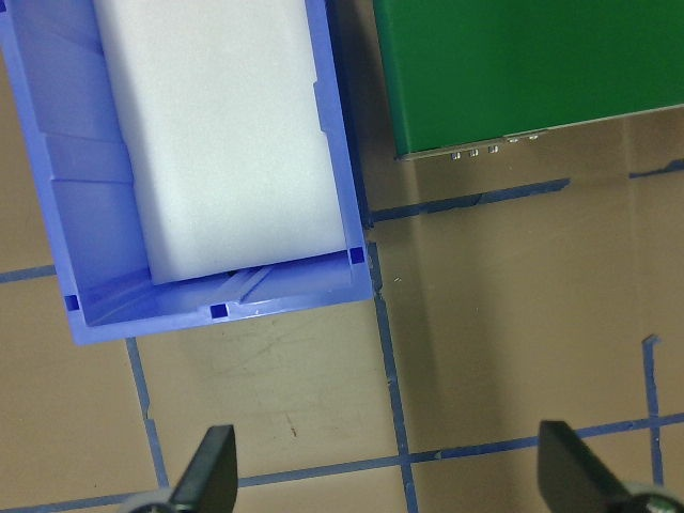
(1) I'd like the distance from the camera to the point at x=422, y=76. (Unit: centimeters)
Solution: 36.5 centimeters
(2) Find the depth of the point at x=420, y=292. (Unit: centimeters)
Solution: 45.7 centimeters
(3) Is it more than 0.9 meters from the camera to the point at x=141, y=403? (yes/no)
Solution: No
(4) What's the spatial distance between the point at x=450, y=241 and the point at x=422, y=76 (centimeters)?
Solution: 15.1 centimeters
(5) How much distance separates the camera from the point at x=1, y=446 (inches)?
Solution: 19.5 inches
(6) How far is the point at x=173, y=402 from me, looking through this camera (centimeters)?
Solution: 48.2 centimeters
